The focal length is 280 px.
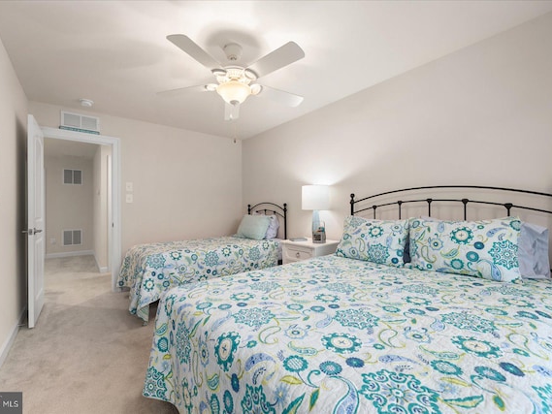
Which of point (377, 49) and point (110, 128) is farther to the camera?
point (110, 128)

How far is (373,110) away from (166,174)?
3.06m

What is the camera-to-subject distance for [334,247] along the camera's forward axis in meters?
3.29

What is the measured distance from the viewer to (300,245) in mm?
3161

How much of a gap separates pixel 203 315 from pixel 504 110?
2542mm

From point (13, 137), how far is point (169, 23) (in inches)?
75.6

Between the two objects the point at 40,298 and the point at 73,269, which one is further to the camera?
the point at 73,269

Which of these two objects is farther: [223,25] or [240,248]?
[240,248]

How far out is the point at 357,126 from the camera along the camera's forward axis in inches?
123

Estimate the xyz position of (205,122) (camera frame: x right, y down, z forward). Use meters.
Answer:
(-1.06, -1.25, 4.06)

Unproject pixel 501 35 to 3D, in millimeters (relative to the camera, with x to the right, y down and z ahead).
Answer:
(1692, -1296, 2149)

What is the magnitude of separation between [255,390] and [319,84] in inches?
110

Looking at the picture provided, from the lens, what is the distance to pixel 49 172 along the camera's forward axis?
243 inches

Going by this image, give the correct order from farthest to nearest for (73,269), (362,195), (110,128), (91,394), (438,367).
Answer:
(73,269) > (110,128) > (362,195) > (91,394) > (438,367)

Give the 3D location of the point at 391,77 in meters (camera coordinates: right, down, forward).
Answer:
(1.13, -1.28, 2.76)

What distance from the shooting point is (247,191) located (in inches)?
195

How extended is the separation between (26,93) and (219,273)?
9.72 feet

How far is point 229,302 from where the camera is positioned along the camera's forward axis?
4.54ft

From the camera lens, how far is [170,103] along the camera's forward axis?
331cm

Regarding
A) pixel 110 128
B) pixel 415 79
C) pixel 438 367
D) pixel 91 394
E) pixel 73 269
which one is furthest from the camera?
pixel 73 269

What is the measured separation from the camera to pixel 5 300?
7.19 ft

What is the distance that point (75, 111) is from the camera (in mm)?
3454

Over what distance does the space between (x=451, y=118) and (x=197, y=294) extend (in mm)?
2448
